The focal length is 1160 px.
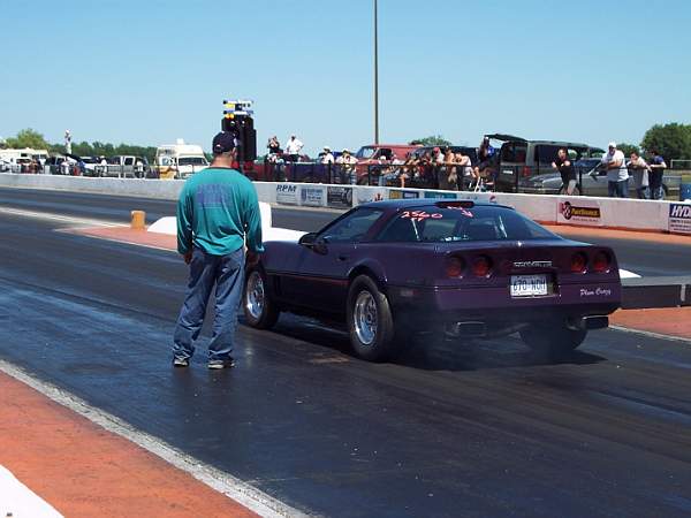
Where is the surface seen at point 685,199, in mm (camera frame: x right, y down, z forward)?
(7842, -1367, 26625)

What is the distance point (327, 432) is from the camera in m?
6.75

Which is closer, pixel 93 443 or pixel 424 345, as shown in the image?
pixel 93 443

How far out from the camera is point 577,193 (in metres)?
28.9

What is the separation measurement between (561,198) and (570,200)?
1.14 feet

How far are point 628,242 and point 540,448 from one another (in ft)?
56.5

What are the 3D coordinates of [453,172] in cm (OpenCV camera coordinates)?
(293, -237, 3148)

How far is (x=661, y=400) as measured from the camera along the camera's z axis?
7676mm

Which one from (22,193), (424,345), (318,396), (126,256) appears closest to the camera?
(318,396)

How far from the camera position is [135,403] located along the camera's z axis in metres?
7.52

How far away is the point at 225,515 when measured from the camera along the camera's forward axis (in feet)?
16.5

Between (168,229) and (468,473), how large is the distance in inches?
743

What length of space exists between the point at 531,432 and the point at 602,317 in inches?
97.1

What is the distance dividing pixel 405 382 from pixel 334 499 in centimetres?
294

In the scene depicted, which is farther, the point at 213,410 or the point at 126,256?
the point at 126,256

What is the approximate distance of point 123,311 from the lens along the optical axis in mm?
12133

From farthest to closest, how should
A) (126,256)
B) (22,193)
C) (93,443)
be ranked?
(22,193) > (126,256) > (93,443)

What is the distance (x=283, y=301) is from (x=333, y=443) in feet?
13.1

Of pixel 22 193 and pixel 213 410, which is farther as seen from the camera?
pixel 22 193

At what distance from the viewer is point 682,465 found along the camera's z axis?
6.00 meters

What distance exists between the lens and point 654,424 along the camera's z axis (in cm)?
695

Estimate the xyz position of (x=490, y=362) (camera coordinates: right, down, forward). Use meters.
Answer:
(1.15, 0.82, 9.16)

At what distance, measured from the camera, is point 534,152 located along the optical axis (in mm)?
33438
